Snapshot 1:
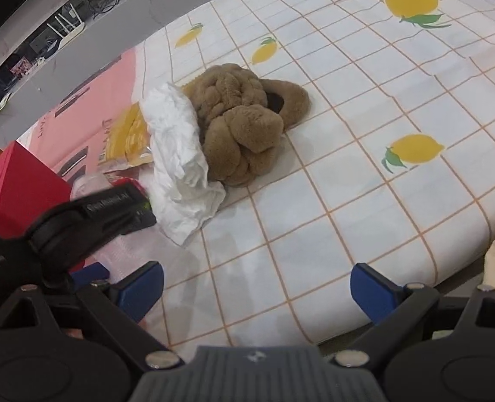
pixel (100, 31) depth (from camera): 1.427 m.
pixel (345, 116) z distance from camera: 0.264 m.
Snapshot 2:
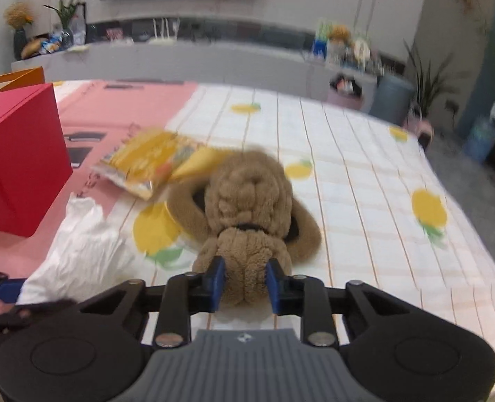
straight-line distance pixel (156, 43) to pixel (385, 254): 1.759 m.
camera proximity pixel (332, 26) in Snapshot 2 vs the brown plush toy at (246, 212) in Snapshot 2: The brown plush toy at (246, 212) in Snapshot 2.
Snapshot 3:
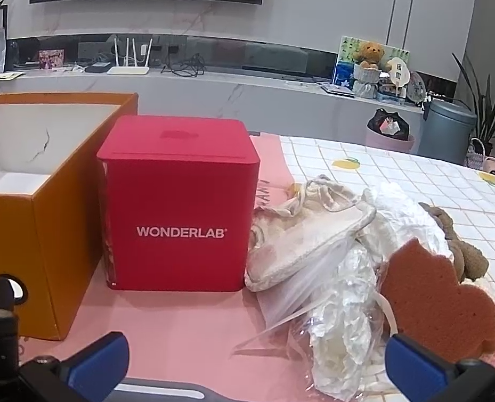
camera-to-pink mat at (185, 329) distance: 0.288 m.
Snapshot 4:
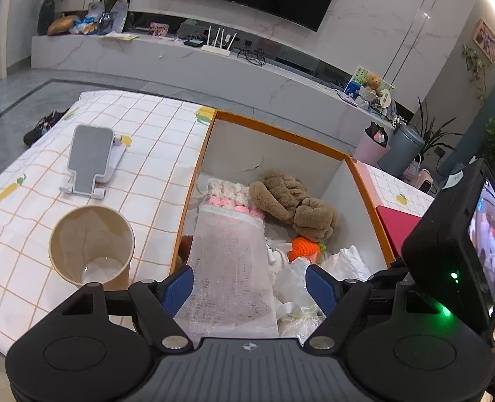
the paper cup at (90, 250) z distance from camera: 0.214 m.
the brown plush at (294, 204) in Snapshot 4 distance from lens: 0.322 m.
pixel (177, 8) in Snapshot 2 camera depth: 1.434 m.
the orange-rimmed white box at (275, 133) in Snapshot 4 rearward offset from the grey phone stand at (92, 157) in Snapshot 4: 0.058 m.
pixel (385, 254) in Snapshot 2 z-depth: 0.238 m.
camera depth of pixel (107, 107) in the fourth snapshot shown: 0.440 m.
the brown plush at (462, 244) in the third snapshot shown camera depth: 0.355 m.
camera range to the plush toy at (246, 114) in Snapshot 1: 0.237 m.
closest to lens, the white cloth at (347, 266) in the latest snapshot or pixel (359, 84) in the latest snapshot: The white cloth at (347, 266) in the latest snapshot.
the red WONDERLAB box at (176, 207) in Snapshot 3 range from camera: 0.289 m.
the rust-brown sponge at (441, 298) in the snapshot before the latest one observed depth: 0.273 m.
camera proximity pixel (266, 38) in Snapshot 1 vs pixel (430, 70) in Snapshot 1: Pixel (430, 70) in Snapshot 1.
